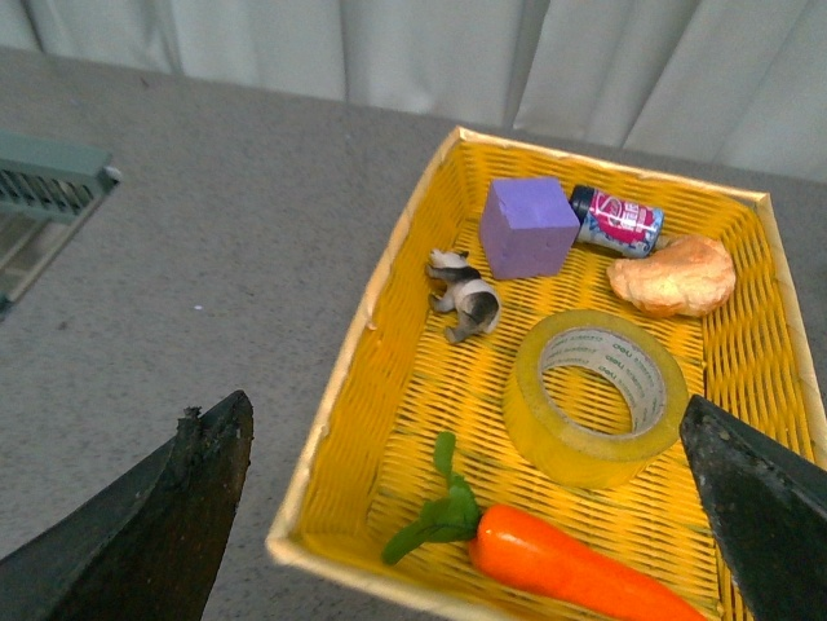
How far do I shift left or right to line up with the tape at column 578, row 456?
A. left 3.4 inches
B. right 3.4 inches
B
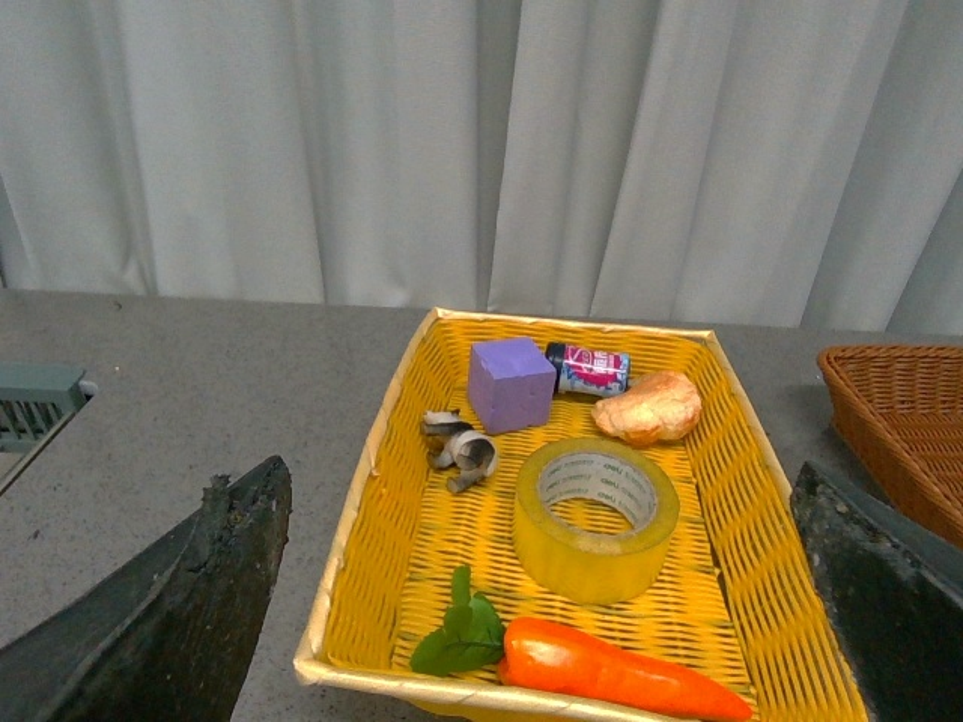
How far do I shift left or right to line up with the tape?
A. right 2.3 inches
B. left 2.3 inches
A
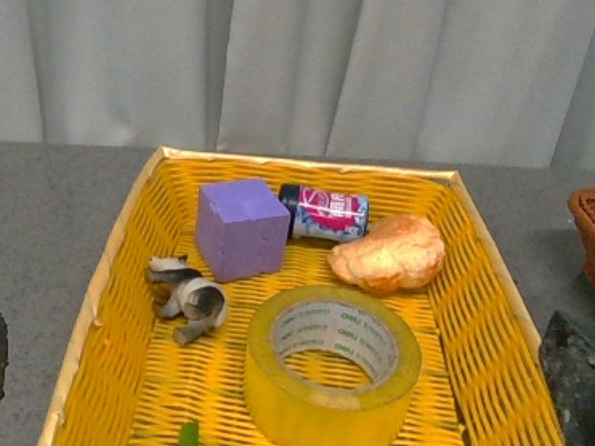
How far do I shift left or right to line up with the tape?
A. left 2.4 inches
B. right 2.4 inches
B
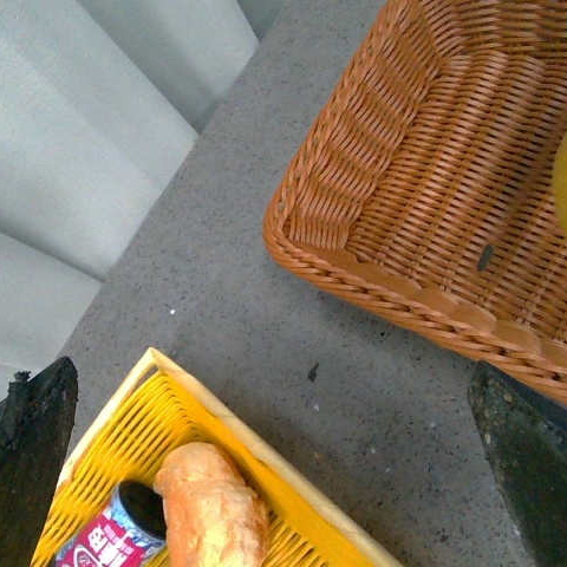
How far do I shift left or right to line up with the red-labelled small can?
A. right 2.7 inches
B. left 2.7 inches
B
